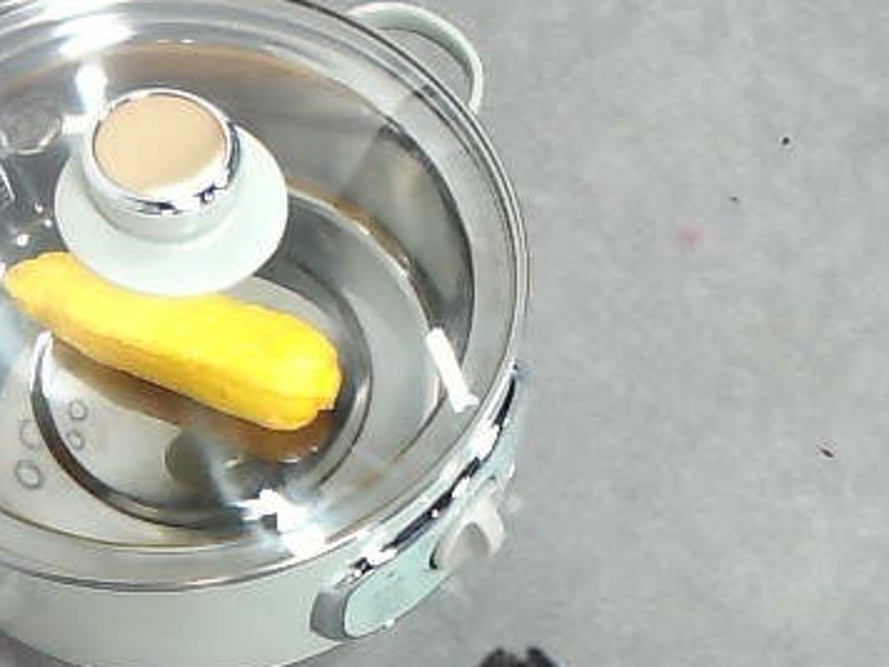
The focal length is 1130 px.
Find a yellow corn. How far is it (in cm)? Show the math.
Pixel: (243, 358)
Endpoints: (9, 275), (336, 392)
Span in the image = √((336 − 9)² + (392 − 275)²) = 347 px
Real span ≈ 13.6 cm
Distance from the camera = focal length × real span ÷ span in the image = 1130 × 13.6 ÷ 347 = 44.3 cm
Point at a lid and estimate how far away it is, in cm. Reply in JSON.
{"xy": [305, 156], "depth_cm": 46.9}
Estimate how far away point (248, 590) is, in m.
0.356
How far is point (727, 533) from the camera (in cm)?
52.4
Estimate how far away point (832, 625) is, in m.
0.513
